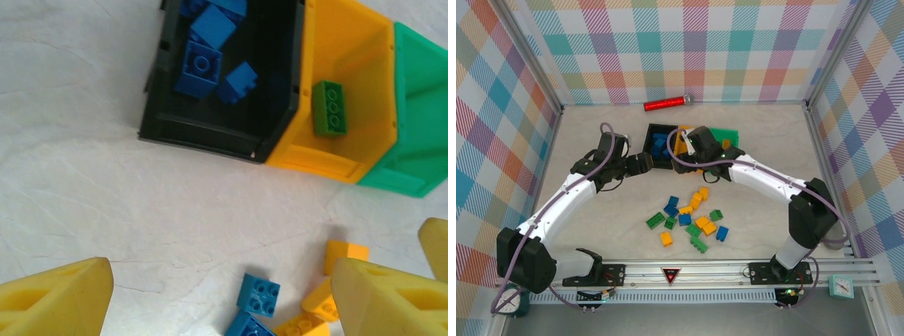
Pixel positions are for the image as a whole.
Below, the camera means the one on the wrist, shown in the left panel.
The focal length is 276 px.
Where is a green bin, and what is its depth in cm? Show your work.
Position in the image: (420, 119)
Opposite edges: (400, 193), (434, 43)
Size in pixels = √((434 - 400)² + (193 - 43)²) = 154 px
Real size ≈ 18.3 cm
Depth = focal length · real size / size in pixels = 276 · 18.3 / 154 = 32.8 cm
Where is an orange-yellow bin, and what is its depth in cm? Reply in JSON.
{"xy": [350, 42], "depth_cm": 32.3}
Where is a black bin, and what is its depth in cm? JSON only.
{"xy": [211, 137], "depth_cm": 23.9}
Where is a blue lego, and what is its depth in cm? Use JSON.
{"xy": [259, 295], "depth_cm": 25.9}
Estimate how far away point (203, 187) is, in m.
0.271
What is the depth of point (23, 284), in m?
0.071
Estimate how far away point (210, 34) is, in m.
0.256
